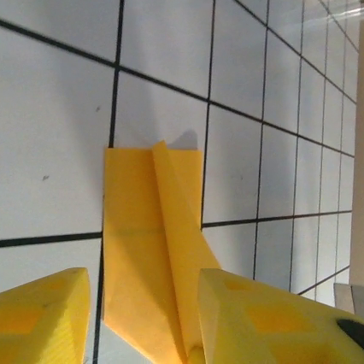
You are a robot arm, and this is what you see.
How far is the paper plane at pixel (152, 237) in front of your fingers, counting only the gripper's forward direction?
111 millimeters
